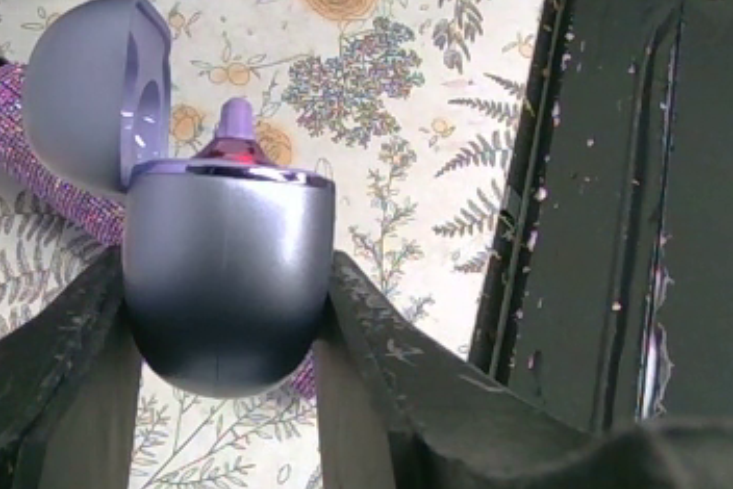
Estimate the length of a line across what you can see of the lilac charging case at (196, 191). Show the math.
Actual size ≈ 5.4 cm
Edge pixels: (94, 0), (292, 371)
Size in the image = √((292 - 94)² + (371 - 0)²) = 421 px
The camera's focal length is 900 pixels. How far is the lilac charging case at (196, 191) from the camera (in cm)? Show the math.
Depth = focal length × actual size / size in the image = 900 × 5.4 / 421 = 11.5 cm
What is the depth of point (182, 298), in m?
0.106
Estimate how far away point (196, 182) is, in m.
0.107
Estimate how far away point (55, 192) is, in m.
0.368
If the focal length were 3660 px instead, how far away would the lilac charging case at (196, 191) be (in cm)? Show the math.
Depth = focal length × actual size / size in the image = 3660 × 5.4 / 421 = 46.9 cm
